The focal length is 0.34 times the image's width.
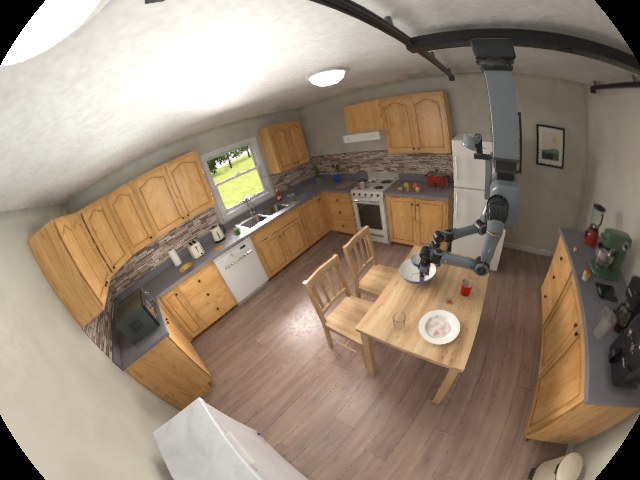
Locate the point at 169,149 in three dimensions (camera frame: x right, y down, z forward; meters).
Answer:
(-2.014, -1.211, 2.287)

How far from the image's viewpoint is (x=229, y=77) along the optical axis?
101.6 centimetres

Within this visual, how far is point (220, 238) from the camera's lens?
278.6 centimetres

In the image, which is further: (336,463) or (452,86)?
(452,86)

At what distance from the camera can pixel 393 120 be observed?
8.199 feet

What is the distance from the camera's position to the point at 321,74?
1.451 meters

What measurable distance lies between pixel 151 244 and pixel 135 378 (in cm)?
175.5

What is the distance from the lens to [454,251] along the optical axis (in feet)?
8.159

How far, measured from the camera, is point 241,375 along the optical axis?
193.1 cm

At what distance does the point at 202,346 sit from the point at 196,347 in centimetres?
10.5

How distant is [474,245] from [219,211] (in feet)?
11.596

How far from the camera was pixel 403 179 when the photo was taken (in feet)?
10.460

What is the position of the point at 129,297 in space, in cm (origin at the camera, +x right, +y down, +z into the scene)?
(-187.2, 56.5, 153.5)

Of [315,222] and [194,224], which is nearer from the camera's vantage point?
[194,224]

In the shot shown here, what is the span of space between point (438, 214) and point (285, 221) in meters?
2.164

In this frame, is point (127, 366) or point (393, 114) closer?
point (127, 366)

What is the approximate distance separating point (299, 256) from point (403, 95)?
2943 millimetres

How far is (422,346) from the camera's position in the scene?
108.8cm

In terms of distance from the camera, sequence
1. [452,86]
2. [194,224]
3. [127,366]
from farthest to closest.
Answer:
1. [194,224]
2. [452,86]
3. [127,366]

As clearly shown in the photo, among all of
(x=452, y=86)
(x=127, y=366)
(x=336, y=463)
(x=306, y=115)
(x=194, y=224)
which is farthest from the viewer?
(x=306, y=115)

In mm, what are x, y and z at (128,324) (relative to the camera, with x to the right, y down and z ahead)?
(-1626, 717, 1265)

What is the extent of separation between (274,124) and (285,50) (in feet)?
9.225

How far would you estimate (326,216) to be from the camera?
394.7cm
